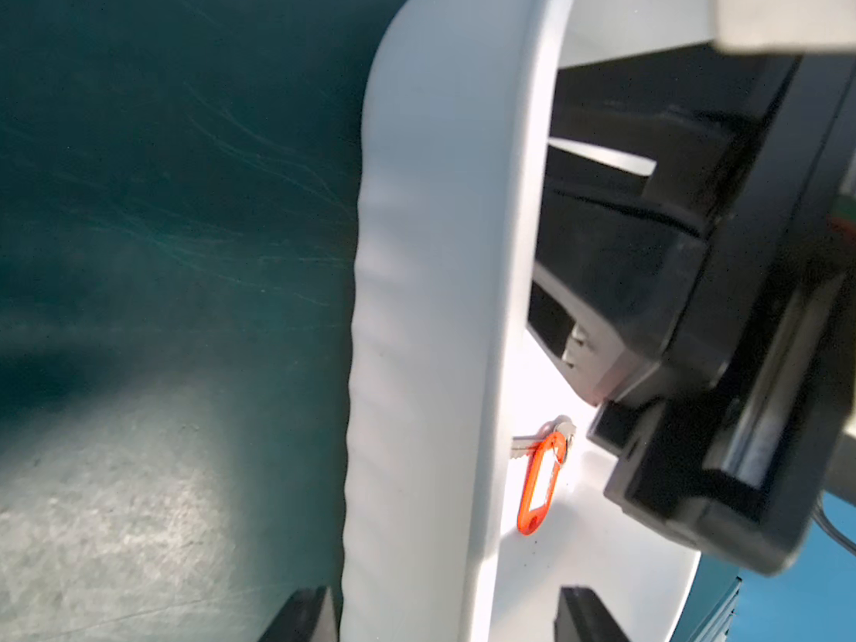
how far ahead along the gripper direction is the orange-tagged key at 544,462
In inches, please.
4.4 inches
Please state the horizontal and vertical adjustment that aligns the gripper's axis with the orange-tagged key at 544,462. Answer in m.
0.043 metres to the right / 0.082 metres down
